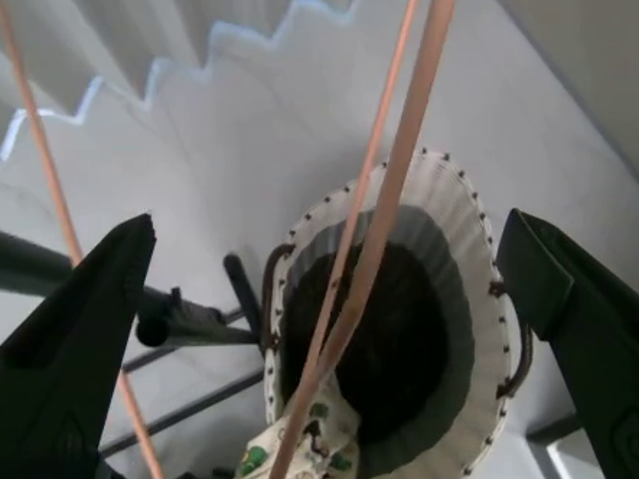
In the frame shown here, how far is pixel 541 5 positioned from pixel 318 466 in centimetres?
115.6

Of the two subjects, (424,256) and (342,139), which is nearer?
(424,256)

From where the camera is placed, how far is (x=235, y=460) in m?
1.00

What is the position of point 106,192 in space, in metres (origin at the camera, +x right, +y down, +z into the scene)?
(-0.523, -0.115, 1.113)

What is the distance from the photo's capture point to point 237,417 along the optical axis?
1.01m

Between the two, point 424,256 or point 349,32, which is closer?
point 424,256

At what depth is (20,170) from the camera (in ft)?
3.66

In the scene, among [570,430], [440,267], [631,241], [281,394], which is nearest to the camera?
[281,394]

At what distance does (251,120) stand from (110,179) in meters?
0.38

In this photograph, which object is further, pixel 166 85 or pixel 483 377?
pixel 166 85

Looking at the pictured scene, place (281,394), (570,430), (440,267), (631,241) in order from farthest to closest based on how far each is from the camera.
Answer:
(631,241), (570,430), (440,267), (281,394)

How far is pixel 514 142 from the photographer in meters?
1.17

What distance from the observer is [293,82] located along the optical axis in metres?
1.19

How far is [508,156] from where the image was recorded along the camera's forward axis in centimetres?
115.6

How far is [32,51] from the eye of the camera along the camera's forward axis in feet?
3.07

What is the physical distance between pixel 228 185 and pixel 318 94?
32.6cm

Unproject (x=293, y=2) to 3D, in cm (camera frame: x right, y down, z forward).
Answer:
(-6.8, -61.3, 119.9)

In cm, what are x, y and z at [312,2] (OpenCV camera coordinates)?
(-2.0, -62.0, 121.5)

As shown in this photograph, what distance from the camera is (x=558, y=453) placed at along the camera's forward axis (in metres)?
0.91

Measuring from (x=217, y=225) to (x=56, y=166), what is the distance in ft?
1.46

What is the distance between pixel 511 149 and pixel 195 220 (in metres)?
0.78

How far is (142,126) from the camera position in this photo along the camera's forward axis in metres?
1.15

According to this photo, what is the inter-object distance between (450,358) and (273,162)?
2.002ft
